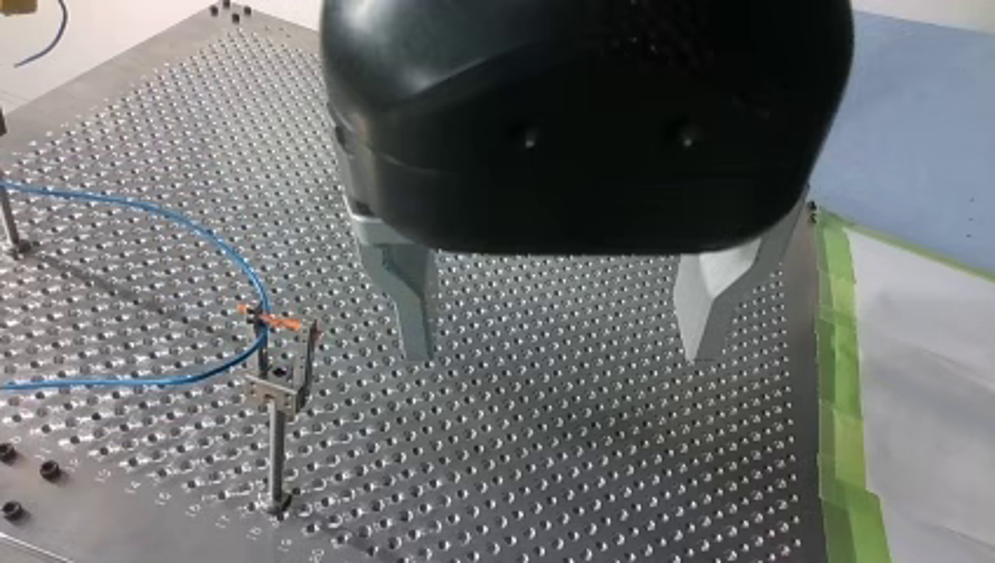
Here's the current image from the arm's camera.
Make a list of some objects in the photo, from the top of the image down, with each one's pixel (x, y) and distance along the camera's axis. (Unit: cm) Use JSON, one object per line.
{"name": "white paper sheet", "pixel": [925, 327], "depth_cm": 77.7}
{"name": "black screw", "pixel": [50, 470], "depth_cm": 43.0}
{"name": "black screw", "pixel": [12, 510], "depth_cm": 40.9}
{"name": "green tape", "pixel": [853, 521], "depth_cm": 55.9}

